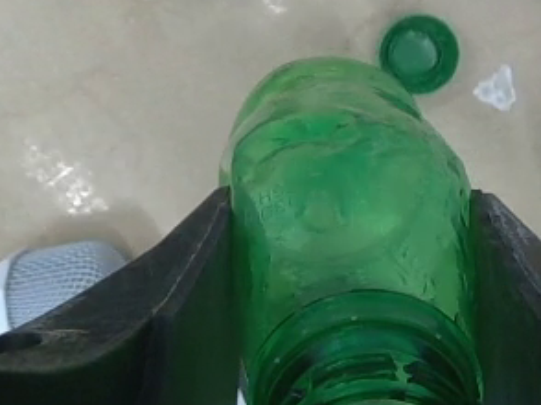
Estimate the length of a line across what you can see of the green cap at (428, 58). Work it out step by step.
Actual size ≈ 3.0 cm
Opposite edges: (390, 26), (452, 78)
Size in pixels = √((452 − 390)² + (78 − 26)²) = 81 px
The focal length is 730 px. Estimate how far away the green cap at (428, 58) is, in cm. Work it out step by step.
Distance = focal length × actual size ÷ size in pixels = 730 × 3.0 ÷ 81 = 27.0 cm
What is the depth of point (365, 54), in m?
0.28
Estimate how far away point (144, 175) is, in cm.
27.6
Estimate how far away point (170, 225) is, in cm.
27.9
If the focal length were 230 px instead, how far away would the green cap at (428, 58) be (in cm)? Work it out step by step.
Distance = focal length × actual size ÷ size in pixels = 230 × 3.0 ÷ 81 = 8.5 cm
